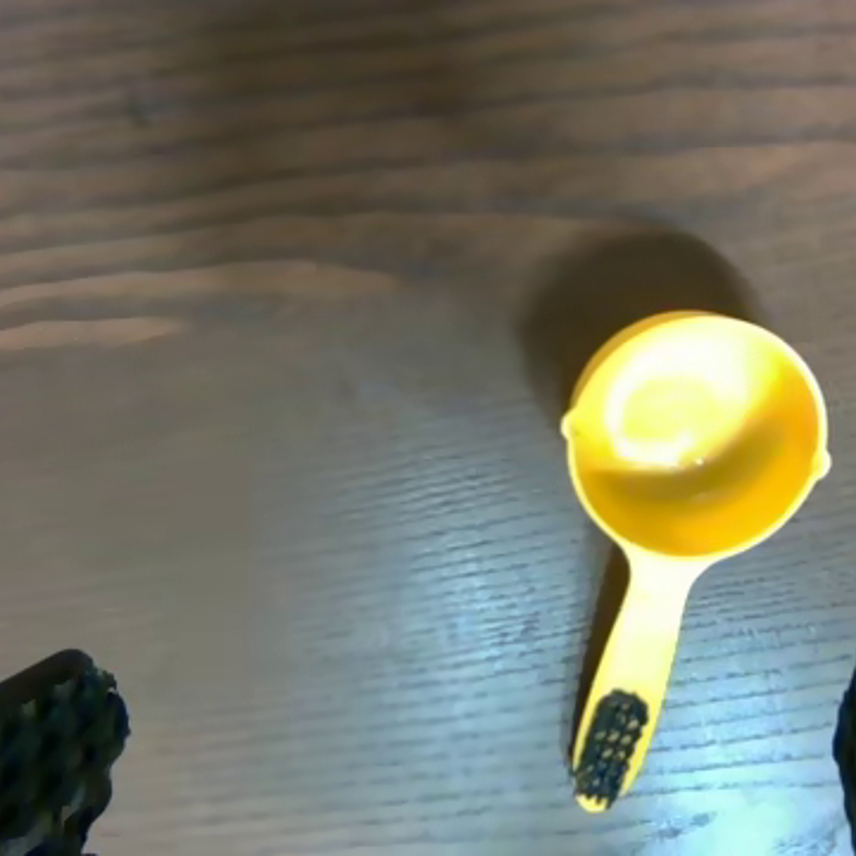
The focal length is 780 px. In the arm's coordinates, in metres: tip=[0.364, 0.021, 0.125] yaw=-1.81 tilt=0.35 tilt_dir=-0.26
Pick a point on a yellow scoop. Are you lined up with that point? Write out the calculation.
Yellow scoop: pixel (695, 419)
Spot straight below the gripper: (482, 494)
Gap right in the picture ~ 0.061 m
Gap up in the picture ~ 0.022 m
Picture right, in the arm's axes = (cos(yaw), sin(yaw)) = (cos(-1.81), sin(-1.81)) = (-0.237, -0.972)
Picture up, in the arm's axes = (-sin(yaw), cos(yaw)) = (0.972, -0.237)
Move = gap right * picture right + gap up * picture up = 0.061 * (-0.237, -0.972) + 0.022 * (0.972, -0.237) = (0.007, -0.065) m
New position = tip + move = (0.364, 0.021) + (0.007, -0.065) = (0.371, -0.044) m
Distance to move = sqrt(0.007**2 + (-0.065)**2) = 0.065 m
Lined up (within 0.02 m)? 0.065 >= 0.02, so no
